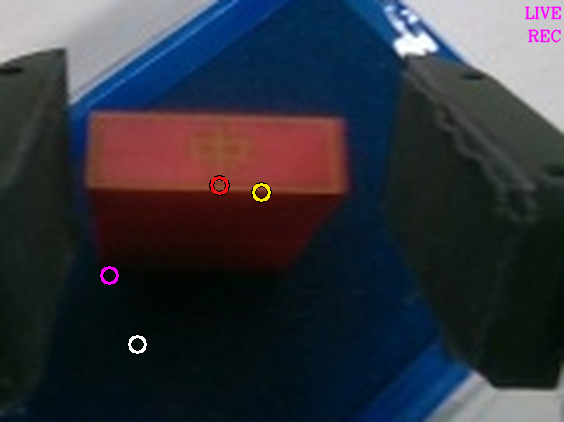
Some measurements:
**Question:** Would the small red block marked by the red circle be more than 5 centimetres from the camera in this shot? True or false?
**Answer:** True.

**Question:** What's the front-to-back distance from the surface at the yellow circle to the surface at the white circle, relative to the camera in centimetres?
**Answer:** 3.5 centimetres.

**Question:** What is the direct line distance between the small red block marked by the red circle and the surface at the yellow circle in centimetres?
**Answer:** 0.5 centimetres.

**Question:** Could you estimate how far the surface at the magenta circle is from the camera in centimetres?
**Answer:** 12.8 centimetres.

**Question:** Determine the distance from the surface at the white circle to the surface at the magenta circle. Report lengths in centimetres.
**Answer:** 1.3 centimetres.

